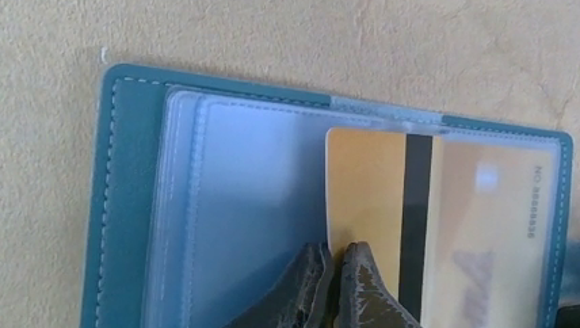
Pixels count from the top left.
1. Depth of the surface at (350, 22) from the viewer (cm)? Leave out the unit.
16.8
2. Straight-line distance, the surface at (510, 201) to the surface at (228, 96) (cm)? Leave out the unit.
10.0
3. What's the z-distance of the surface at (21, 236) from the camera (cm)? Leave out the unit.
14.2
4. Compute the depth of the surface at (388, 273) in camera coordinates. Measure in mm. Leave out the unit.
164
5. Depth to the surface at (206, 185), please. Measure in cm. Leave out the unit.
14.4
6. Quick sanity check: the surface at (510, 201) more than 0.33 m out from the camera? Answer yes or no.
No
